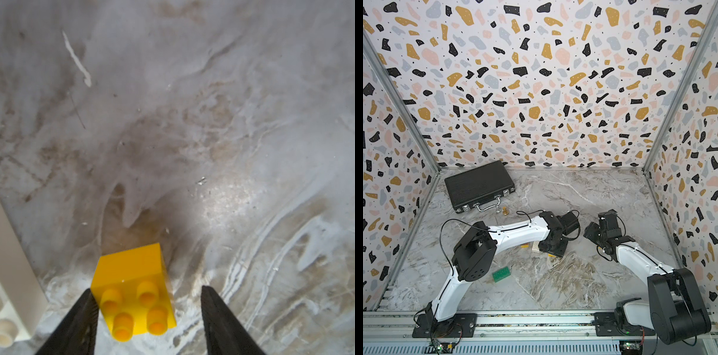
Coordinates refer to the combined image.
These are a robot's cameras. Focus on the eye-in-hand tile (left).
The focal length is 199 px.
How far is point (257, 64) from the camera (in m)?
0.08
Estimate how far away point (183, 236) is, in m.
0.10
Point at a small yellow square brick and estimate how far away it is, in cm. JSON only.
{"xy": [133, 295], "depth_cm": 8.8}
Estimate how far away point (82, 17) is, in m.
0.07
